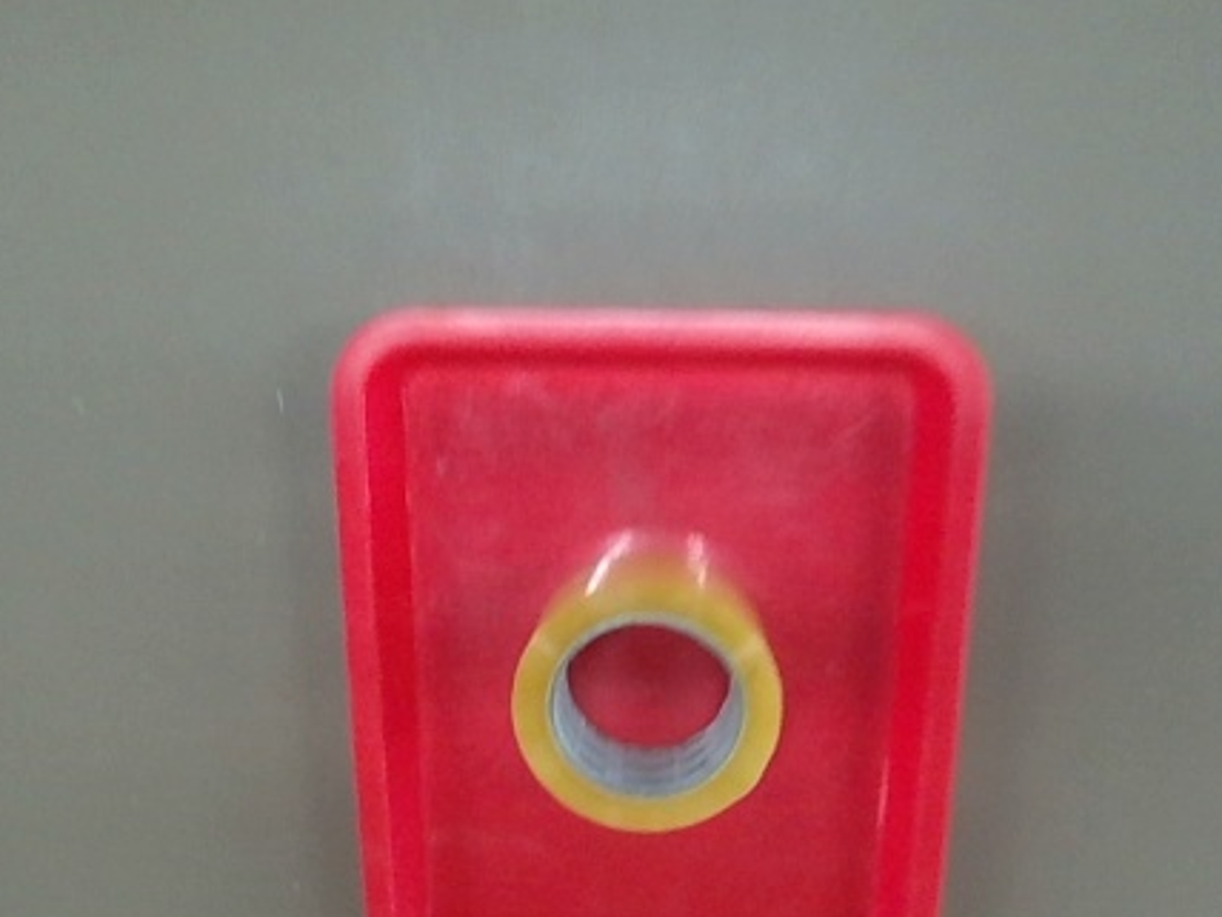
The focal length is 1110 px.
If a camera held a short fixed distance away must tile images to capture a whole object, which of the plain red tray @ (x=509, y=441) or the tape would need fewer tiles?
The tape.
Suppose the tape exactly fills one box and the plain red tray @ (x=509, y=441) exactly fills another. Which box holds the plain red tray @ (x=509, y=441), the smaller box or the bigger box?
The bigger box.
